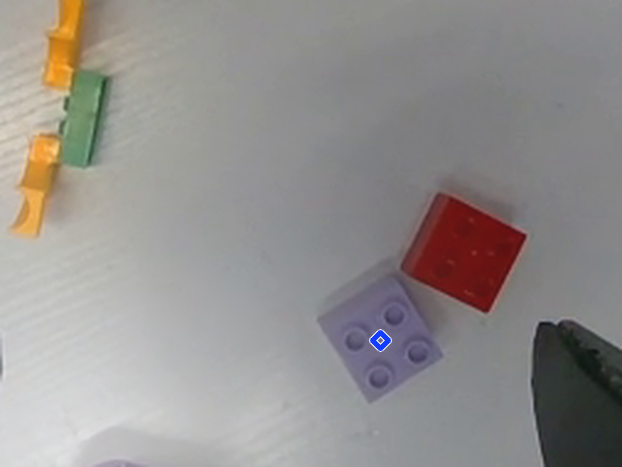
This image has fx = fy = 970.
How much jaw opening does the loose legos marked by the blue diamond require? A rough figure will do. The width of the loose legos marked by the blue diamond is 3 centimetres.
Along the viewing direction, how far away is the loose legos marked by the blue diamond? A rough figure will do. The camera depth at the loose legos marked by the blue diamond is 33 centimetres.
